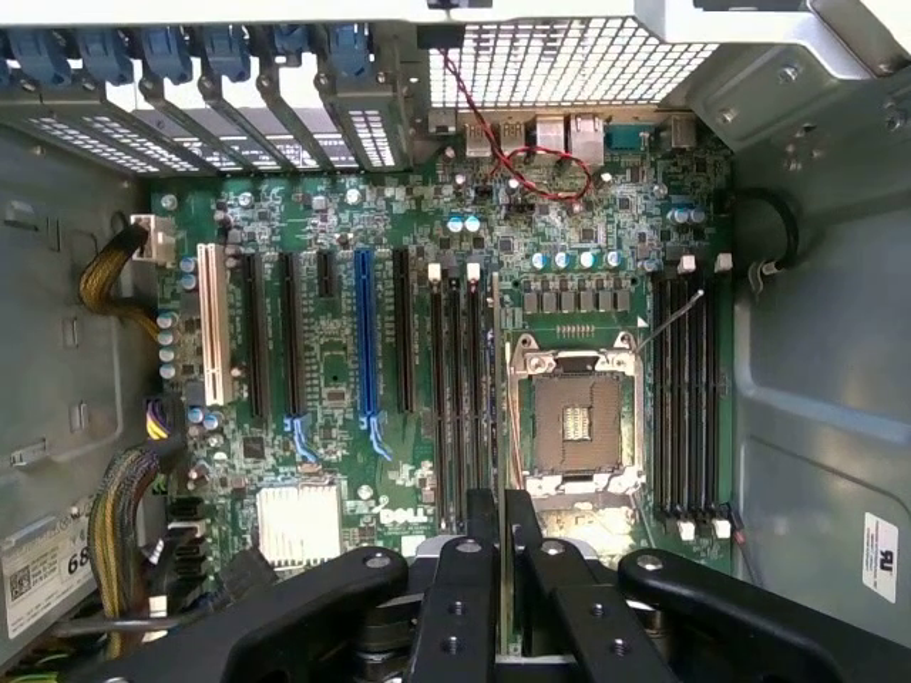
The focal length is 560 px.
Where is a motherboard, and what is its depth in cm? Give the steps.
Pixel: (393, 342)
Endpoints: (160, 349), (730, 349)
Span in the image = 730 − 160 = 570 px
Physical span ≈ 31.8 cm
Depth = focal length × physical span ÷ span in the image = 560 × 31.8 ÷ 570 = 31.2 cm
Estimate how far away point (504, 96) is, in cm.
25.7
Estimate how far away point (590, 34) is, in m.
0.20
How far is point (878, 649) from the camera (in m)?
0.08
